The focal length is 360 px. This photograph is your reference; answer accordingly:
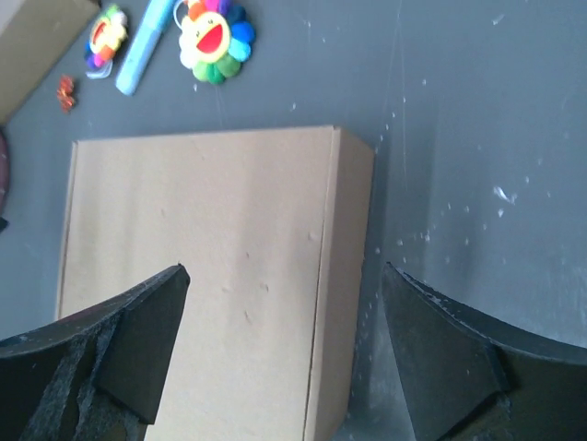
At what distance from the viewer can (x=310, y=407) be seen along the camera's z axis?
0.637 feet

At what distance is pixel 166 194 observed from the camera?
25.9 centimetres

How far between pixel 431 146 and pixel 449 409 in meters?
0.178

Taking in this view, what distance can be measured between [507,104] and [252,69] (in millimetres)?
197

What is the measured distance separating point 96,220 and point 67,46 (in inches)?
11.51

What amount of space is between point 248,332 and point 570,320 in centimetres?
17.7

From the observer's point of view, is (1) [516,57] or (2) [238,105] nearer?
(1) [516,57]

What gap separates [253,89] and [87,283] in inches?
8.50

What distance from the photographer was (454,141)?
224mm

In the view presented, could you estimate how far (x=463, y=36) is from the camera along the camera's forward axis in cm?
22.5

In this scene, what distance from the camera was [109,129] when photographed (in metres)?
0.401

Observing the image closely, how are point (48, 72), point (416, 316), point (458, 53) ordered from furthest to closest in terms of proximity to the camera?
point (48, 72) → point (458, 53) → point (416, 316)

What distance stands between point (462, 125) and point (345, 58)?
0.325 feet

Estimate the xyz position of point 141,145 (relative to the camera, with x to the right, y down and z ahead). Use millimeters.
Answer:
(-117, -58, 276)

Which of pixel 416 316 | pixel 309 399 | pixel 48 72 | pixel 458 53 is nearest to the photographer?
pixel 416 316

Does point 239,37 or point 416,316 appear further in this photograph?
point 239,37

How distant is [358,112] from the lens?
257 mm

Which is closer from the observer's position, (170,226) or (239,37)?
(170,226)

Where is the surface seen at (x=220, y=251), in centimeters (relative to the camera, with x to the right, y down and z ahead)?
(-4.7, 2.0, 23.1)

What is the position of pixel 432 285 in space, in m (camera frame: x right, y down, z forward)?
(0.087, 0.041, 0.225)

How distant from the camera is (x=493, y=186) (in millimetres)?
212

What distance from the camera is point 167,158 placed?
26.1cm

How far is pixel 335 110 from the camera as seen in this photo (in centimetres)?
26.6
